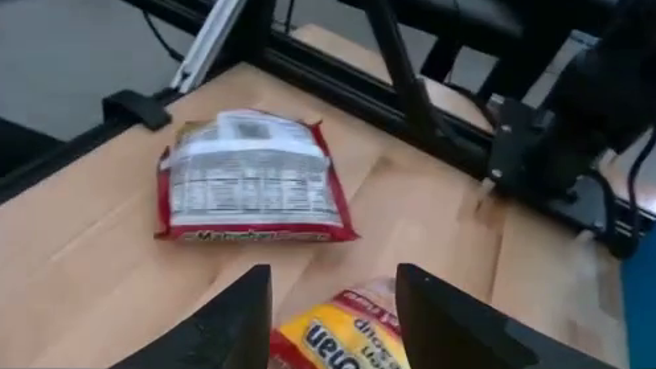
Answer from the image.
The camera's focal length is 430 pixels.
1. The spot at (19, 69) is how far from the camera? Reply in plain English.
It's 156.2cm away.
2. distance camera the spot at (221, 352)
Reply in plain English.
Maybe 6.0cm.
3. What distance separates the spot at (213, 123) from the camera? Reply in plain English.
Estimated at 31.3cm.
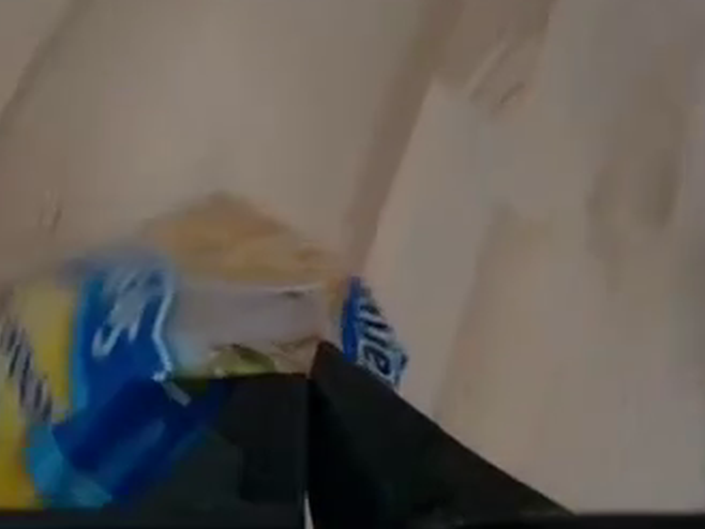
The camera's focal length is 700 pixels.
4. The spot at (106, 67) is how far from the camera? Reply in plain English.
It's 21.7cm away.
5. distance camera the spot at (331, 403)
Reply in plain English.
Maybe 8.2cm.
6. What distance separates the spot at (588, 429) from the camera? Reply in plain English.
Estimated at 29.4cm.
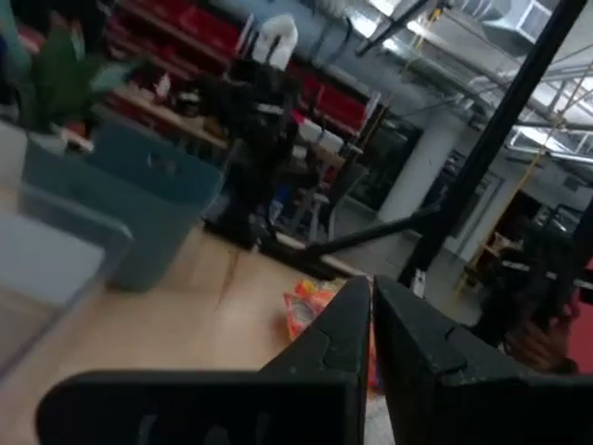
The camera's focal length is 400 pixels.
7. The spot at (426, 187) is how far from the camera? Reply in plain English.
It's 487.3cm away.
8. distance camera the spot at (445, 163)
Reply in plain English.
Maybe 486.6cm.
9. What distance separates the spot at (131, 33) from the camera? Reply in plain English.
Estimated at 360.8cm.
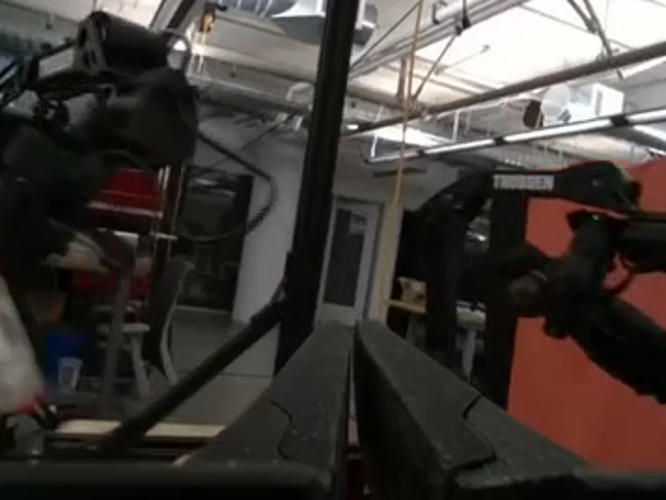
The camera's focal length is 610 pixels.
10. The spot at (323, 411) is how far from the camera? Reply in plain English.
It's 7.0cm away.
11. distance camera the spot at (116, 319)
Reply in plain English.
Maybe 298.7cm.
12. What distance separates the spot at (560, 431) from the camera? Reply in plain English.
Estimated at 264.5cm.
